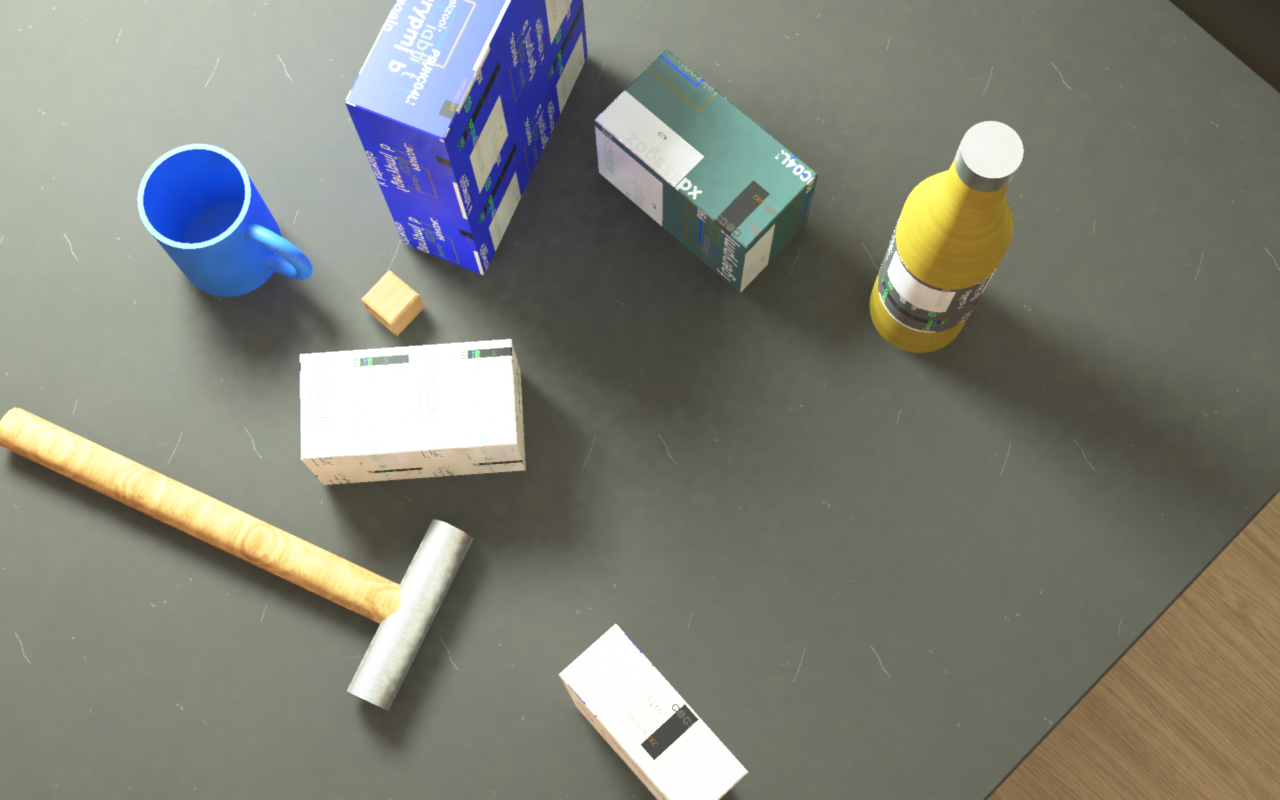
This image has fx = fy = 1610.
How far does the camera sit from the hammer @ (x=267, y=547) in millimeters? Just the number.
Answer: 936
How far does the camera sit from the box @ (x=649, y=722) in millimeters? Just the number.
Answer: 758
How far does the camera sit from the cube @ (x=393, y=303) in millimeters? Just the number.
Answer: 977
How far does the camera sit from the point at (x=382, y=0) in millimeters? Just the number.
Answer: 1061
